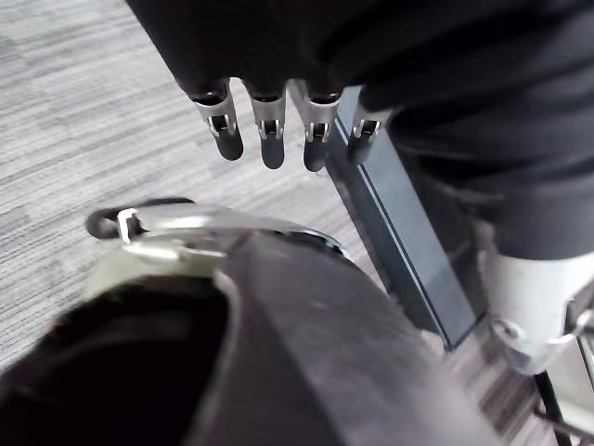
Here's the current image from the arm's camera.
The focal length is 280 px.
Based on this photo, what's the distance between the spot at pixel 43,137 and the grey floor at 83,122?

67 millimeters or so.

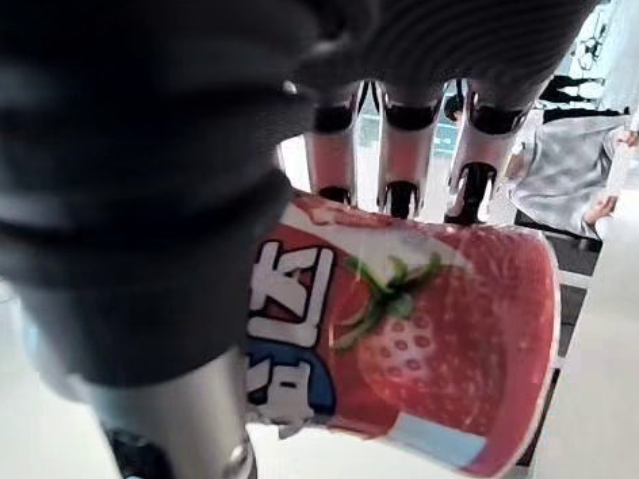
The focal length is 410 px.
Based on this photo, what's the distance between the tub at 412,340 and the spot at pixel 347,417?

24 millimeters or so.

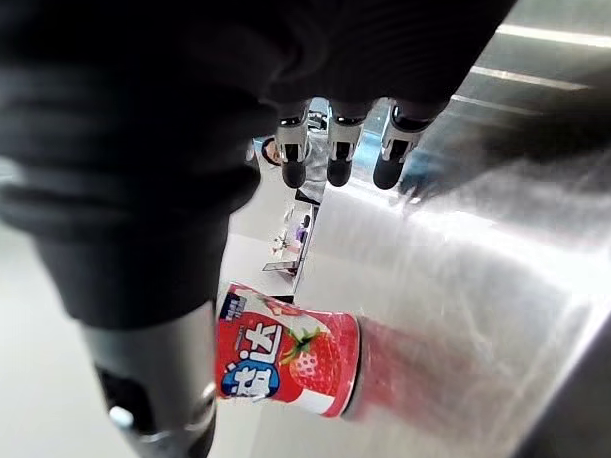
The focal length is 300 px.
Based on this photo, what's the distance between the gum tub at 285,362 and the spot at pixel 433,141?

148 millimeters or so.

